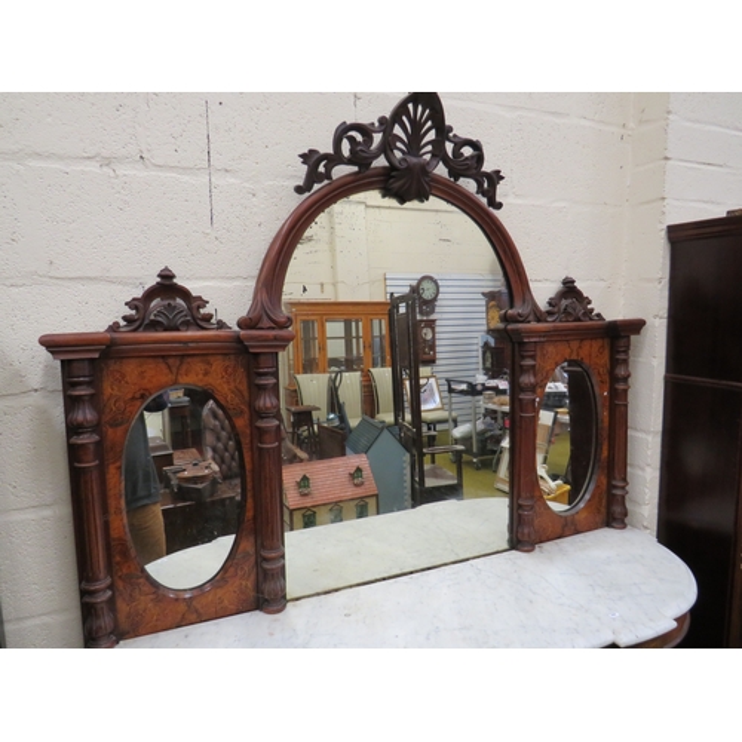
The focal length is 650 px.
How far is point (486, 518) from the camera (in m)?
1.893
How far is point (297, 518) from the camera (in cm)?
171.4
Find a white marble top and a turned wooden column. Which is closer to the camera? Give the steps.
White marble top: at (481, 604), depth ≈ 158.0 cm
Turned wooden column: at (89, 502), depth ≈ 137.9 cm
Depths: 137.9 < 158.0
Answer: turned wooden column
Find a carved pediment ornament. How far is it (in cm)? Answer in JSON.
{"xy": [405, 152], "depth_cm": 165.1}
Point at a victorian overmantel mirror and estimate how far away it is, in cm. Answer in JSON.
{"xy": [254, 383], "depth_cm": 150.4}
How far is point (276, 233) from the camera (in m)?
1.570
